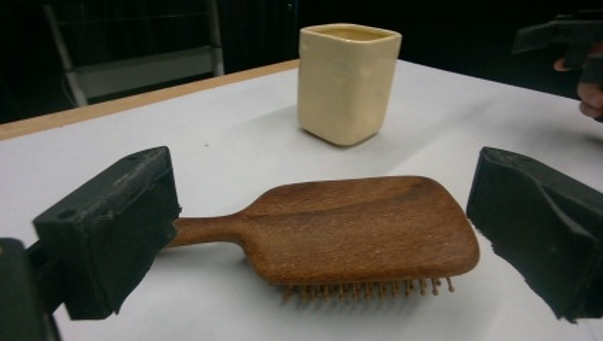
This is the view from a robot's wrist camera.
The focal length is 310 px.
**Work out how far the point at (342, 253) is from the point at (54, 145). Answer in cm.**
32.1 cm

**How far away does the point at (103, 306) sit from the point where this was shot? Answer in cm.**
6.4 cm

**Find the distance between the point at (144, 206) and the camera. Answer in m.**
0.075 m

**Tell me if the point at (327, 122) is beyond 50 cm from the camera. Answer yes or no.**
No

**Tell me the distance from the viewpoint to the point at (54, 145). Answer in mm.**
314 mm

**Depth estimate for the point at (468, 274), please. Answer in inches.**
8.1 in

